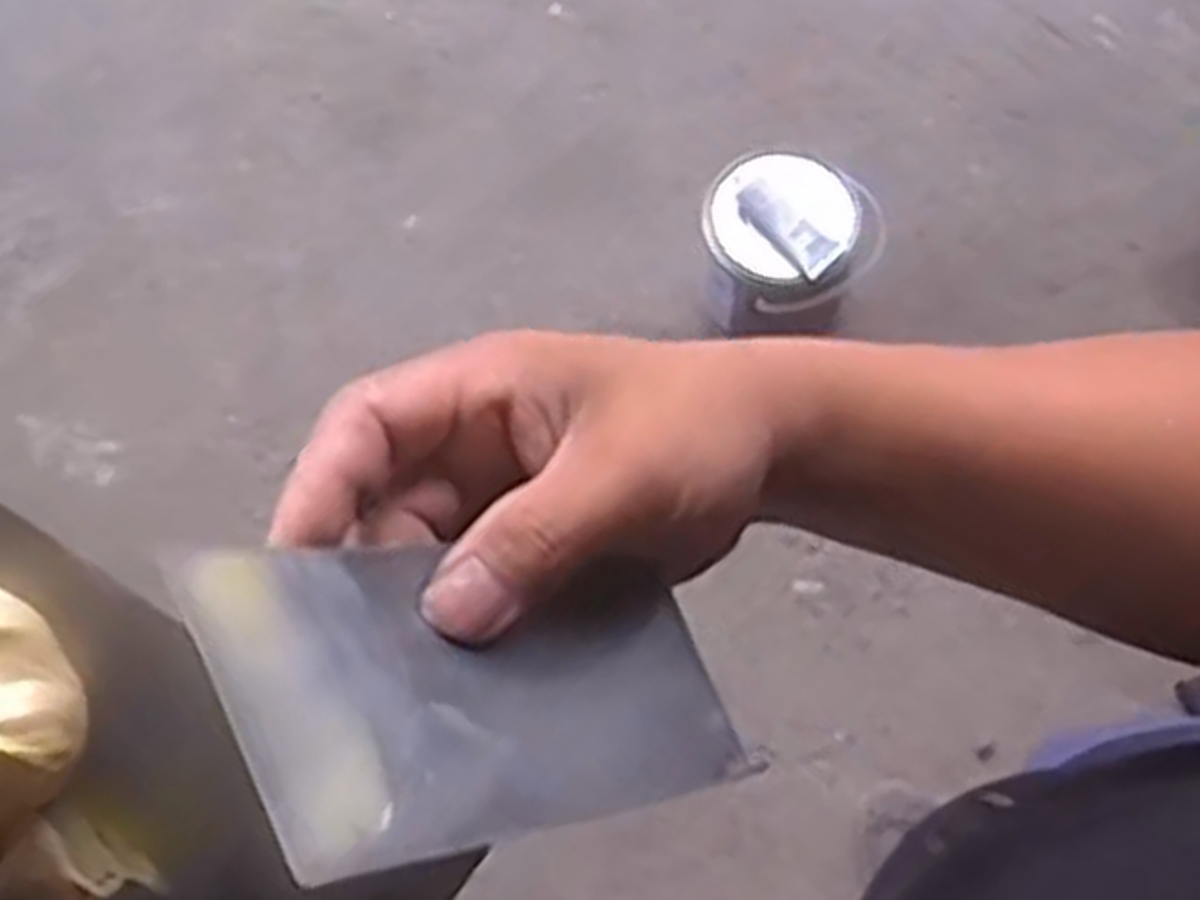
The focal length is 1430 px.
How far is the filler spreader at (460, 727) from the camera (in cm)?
32.9
